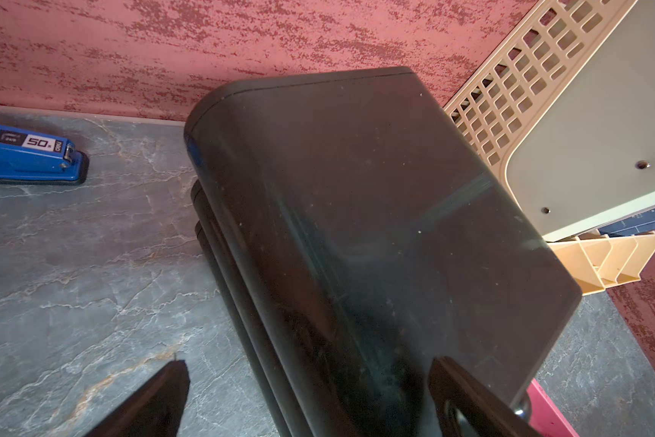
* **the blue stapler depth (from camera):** 24 cm
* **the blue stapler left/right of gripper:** left
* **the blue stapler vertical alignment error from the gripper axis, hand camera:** up by 3 cm
